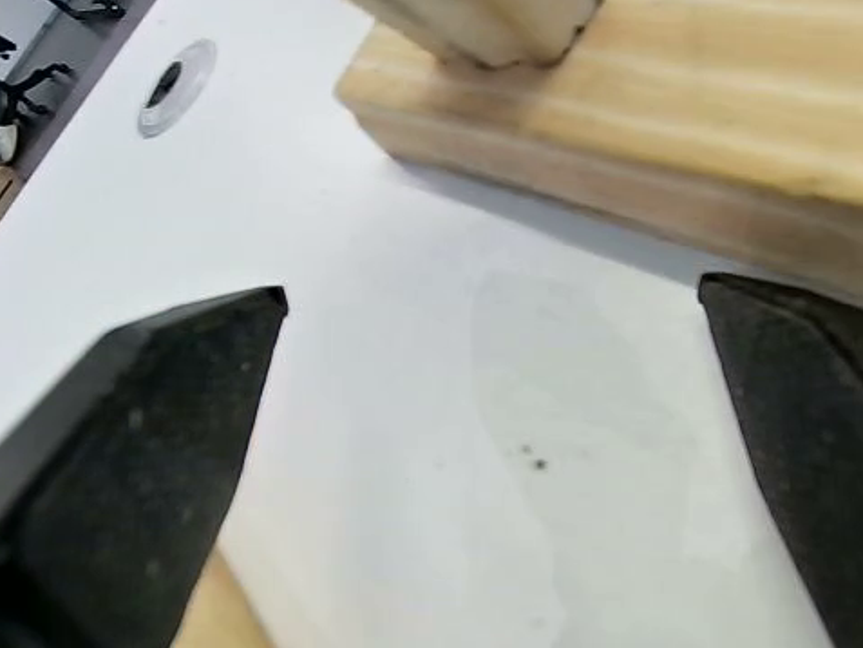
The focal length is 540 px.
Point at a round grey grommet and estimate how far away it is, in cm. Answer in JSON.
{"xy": [181, 82], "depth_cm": 32.3}
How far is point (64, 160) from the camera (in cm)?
37.1
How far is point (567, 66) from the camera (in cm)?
11.2
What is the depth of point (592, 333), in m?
0.119
